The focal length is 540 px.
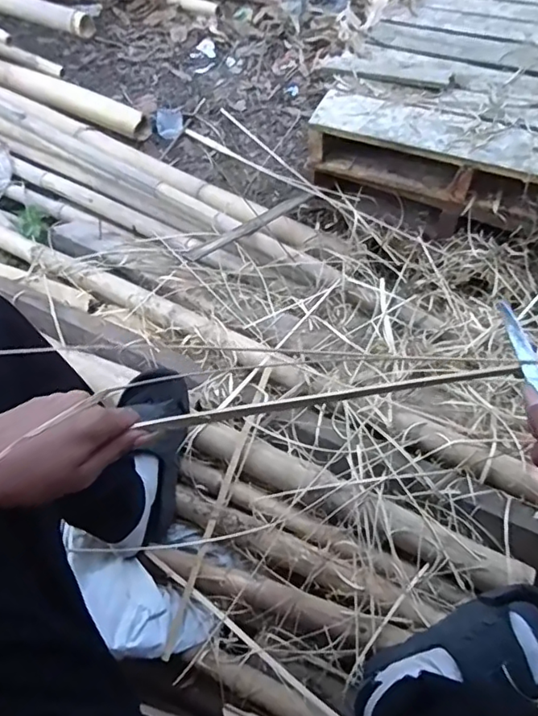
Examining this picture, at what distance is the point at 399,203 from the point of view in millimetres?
1206

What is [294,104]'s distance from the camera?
1621 mm

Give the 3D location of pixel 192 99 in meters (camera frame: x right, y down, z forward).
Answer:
(-0.228, -0.776, 1.624)

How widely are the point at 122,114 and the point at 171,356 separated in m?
0.940

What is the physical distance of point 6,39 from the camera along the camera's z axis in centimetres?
160.2

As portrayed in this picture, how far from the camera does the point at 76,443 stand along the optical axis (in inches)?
14.57

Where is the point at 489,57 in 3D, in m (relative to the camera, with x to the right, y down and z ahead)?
(0.467, -0.638, 1.149)

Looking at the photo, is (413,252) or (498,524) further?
(413,252)

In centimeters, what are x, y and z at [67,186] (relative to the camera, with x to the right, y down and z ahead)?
(-51.3, -43.7, 137.8)

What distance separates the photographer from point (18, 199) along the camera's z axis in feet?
4.693

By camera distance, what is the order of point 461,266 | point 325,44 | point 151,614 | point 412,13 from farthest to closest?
point 325,44, point 412,13, point 461,266, point 151,614

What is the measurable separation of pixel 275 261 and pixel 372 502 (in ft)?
1.723

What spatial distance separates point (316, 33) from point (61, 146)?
2.942ft

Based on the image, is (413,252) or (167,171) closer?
(413,252)

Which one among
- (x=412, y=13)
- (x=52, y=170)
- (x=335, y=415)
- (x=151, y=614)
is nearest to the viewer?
(x=151, y=614)

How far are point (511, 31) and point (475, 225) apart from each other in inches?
18.30

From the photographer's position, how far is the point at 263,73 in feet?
5.503

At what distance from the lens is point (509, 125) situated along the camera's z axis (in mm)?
1036

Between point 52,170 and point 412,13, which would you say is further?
point 52,170

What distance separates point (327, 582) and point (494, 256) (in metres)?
0.721

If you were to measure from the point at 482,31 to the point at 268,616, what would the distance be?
4.146 ft

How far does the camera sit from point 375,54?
3.881 ft

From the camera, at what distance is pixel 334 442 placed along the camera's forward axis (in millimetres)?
803
